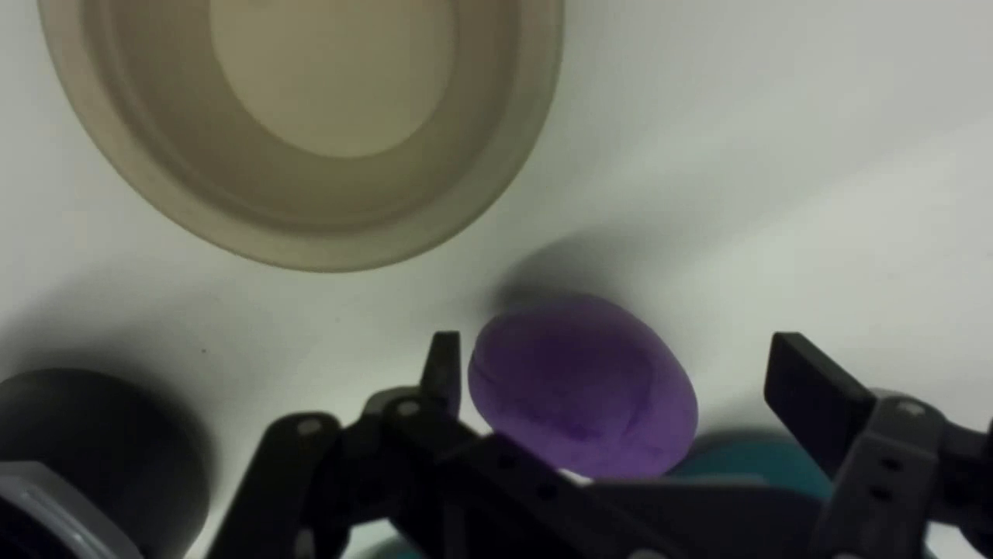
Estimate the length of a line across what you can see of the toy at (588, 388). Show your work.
Physical span ≈ 8.1 cm
Edges: (486, 324), (687, 450)
Span in pixels = √((687 - 486)² + (450 - 324)²) = 237 px
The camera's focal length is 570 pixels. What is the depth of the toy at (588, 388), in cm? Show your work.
Depth = focal length · physical span / span in pixels = 570 · 8.1 / 237 = 19.5 cm
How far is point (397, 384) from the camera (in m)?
0.251
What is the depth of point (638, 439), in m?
0.184
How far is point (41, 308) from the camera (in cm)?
24.4
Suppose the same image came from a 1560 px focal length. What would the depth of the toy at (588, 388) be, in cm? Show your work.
Depth = focal length · physical span / span in pixels = 1560 · 8.1 / 237 = 53.3 cm
